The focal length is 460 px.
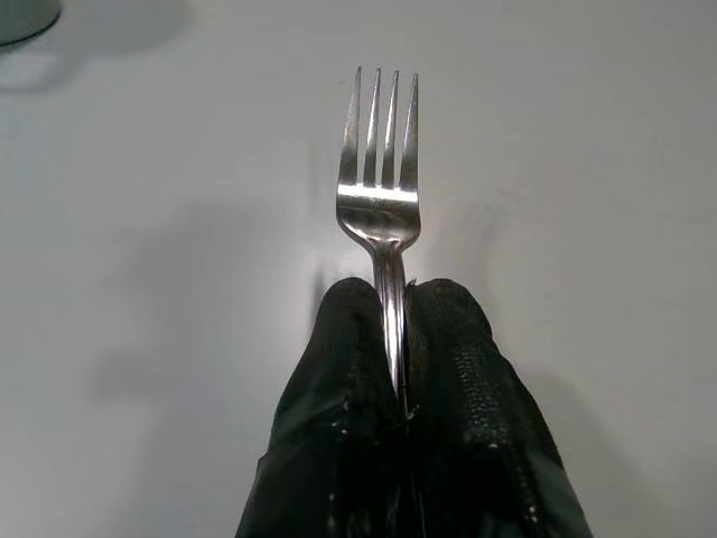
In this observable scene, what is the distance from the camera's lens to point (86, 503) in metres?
0.120

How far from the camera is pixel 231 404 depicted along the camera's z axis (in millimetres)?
138

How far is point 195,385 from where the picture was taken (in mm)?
140

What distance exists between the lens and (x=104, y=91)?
209 mm

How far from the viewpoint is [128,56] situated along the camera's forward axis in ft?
0.739

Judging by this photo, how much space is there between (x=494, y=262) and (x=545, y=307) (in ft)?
0.080

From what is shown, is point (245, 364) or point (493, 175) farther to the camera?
point (493, 175)

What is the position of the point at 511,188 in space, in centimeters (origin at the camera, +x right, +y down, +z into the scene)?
(6.8, -3.4, 20.1)

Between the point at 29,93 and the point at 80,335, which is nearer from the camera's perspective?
the point at 80,335

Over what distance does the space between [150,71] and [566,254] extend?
0.208 m

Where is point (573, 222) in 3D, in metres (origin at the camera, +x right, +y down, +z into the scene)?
(0.092, -0.018, 0.195)

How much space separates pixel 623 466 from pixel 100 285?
0.177 meters

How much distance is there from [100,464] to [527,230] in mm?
169

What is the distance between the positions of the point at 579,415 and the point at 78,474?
0.490ft

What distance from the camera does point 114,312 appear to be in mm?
150

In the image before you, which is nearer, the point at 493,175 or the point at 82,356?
the point at 82,356

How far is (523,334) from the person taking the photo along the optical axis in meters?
0.162

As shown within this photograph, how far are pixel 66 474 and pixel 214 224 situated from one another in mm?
91

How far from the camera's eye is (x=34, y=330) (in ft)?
0.473

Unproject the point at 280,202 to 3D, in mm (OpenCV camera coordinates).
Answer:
(-30, -25, 179)

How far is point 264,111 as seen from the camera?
21.2cm
